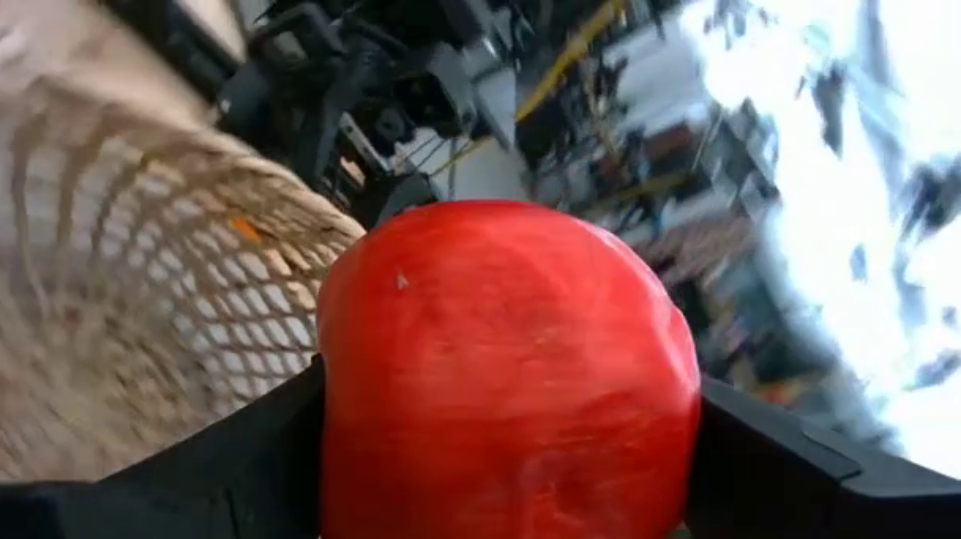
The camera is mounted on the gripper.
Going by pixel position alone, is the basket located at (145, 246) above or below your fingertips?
above
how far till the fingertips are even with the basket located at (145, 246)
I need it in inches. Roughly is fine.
about 10 in
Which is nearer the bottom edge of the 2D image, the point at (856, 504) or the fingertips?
the point at (856, 504)
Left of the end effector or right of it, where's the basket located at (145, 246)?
left
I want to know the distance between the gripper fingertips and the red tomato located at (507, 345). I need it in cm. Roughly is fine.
about 4 cm
